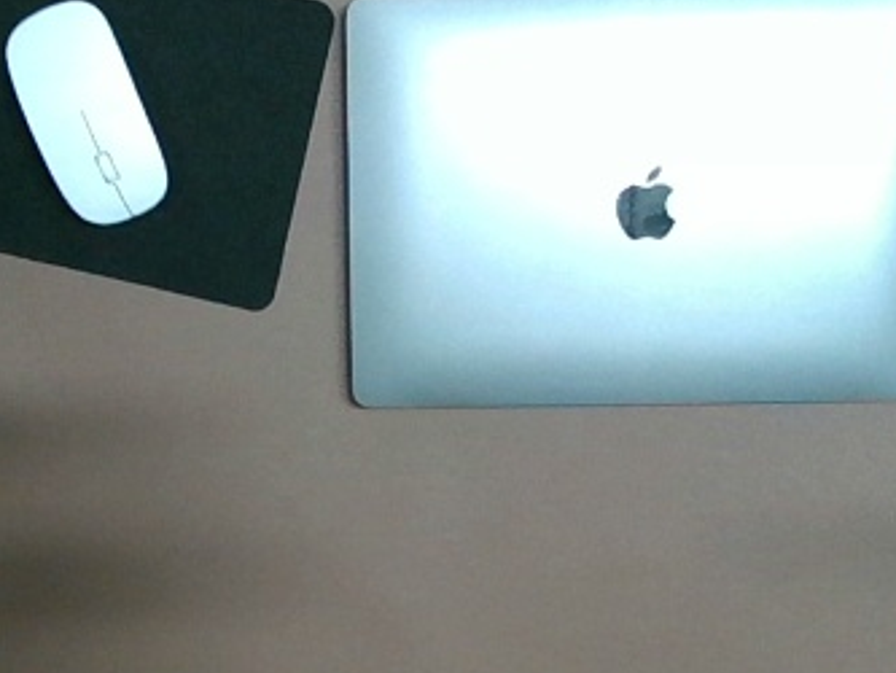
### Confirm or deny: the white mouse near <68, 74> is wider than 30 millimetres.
Yes

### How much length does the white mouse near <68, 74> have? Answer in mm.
111 millimetres

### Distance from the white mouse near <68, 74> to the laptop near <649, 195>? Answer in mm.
301 millimetres

